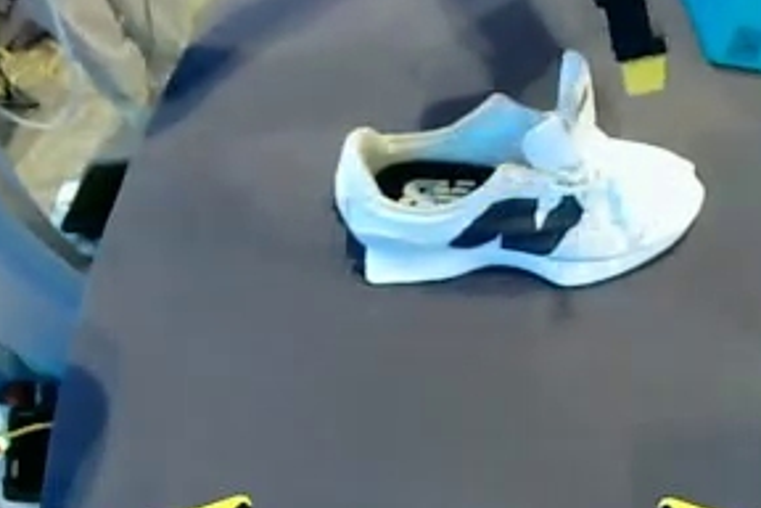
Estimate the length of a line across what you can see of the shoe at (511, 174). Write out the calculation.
Real span: about 14.9 cm
Edges: (485, 100), (550, 282)
Span in the image = sqrt((550 - 485)^2 + (282 - 100)^2) = 193 px
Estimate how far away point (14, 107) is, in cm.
180.2
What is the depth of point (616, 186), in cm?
39.7
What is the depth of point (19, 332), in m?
0.67
